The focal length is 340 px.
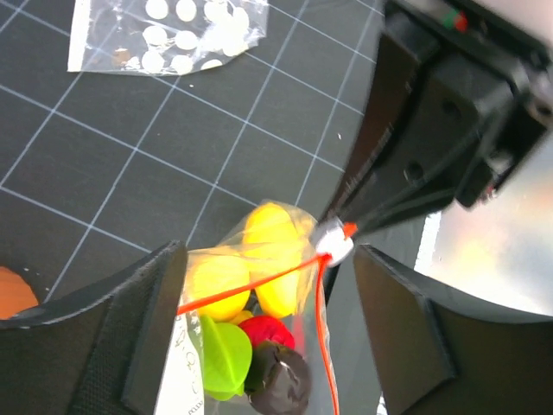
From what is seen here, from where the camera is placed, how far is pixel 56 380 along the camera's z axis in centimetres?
6.1

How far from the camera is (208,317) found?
0.938 ft

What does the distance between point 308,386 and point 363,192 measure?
187mm

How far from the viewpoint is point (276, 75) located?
50.3 centimetres

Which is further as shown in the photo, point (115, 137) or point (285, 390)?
point (115, 137)

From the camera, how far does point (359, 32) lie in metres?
0.565

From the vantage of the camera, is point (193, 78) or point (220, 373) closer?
point (220, 373)

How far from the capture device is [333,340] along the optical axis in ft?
1.391

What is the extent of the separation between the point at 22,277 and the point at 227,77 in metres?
0.353

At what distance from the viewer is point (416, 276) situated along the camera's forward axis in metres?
0.101

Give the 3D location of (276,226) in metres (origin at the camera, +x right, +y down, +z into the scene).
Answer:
(0.000, 0.017, 0.353)

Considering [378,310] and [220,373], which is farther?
[220,373]

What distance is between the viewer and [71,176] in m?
0.398

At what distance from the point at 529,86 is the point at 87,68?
0.481m

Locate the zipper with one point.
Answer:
(270, 278)

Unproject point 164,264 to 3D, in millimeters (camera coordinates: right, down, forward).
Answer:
(-40, 20, 121)

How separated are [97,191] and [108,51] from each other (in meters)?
0.192

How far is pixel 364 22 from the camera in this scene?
573 millimetres
